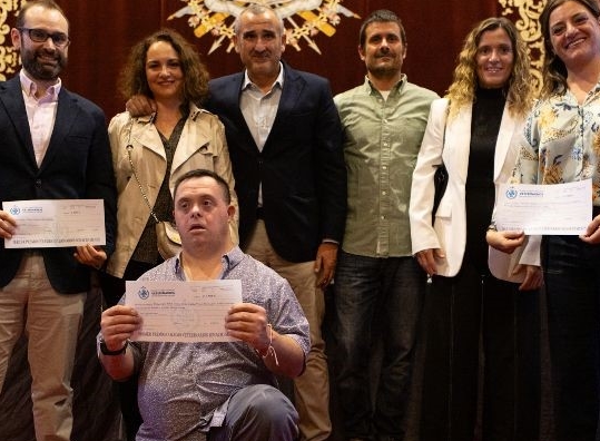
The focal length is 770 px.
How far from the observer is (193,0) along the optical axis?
235 inches

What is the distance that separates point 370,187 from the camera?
127 inches

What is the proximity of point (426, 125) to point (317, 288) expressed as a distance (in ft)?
2.67

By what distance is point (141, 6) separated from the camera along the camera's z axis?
597 centimetres

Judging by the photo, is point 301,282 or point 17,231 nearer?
point 17,231

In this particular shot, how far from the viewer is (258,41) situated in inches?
122

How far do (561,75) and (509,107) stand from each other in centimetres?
44

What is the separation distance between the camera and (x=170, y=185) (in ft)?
9.52

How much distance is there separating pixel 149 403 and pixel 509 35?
6.45ft

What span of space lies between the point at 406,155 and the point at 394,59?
41 cm

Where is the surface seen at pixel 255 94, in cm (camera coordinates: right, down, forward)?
(-18, -52, 318)

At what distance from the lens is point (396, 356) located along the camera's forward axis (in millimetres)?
3198

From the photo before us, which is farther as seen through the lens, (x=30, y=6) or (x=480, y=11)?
(x=480, y=11)

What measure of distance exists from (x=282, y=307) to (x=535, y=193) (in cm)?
86

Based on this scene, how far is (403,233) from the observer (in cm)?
316

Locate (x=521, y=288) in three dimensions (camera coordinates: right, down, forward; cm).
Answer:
(83, 26, 290)

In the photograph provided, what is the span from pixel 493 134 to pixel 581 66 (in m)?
0.58

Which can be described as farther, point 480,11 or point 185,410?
point 480,11

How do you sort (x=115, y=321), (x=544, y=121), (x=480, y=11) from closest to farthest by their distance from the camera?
1. (x=115, y=321)
2. (x=544, y=121)
3. (x=480, y=11)

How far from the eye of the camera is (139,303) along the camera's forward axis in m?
2.04

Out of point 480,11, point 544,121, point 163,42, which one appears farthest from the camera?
point 480,11

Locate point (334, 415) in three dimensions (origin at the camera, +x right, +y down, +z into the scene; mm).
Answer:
(160, 904, 3527)

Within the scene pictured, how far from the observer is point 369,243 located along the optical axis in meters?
3.17
